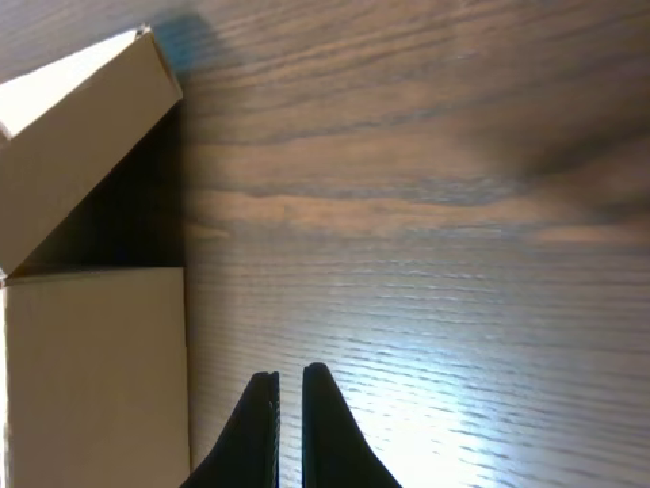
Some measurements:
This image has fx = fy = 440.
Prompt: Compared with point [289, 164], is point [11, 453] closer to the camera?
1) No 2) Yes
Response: 2)

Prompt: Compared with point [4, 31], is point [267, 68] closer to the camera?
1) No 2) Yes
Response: 2)

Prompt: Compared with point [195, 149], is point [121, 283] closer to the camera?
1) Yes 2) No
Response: 1)

